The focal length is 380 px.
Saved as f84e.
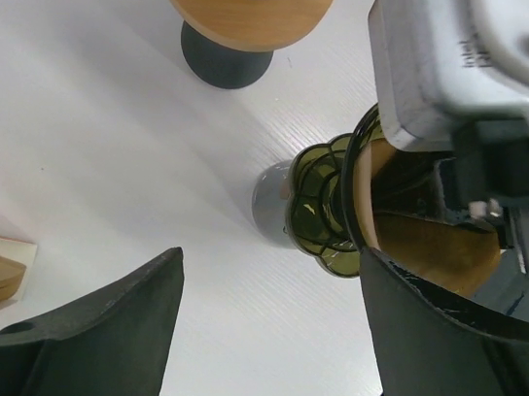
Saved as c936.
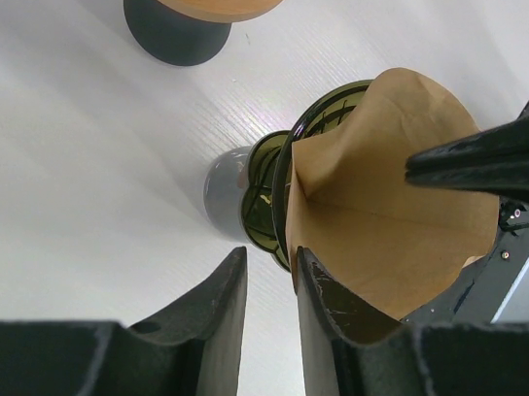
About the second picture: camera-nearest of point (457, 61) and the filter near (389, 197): filter near (389, 197)
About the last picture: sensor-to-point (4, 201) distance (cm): 29.5
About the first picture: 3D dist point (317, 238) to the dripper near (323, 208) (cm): 1.9
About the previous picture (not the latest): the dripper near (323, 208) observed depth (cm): 22.5
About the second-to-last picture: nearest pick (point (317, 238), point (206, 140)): point (317, 238)
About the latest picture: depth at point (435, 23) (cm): 44.0
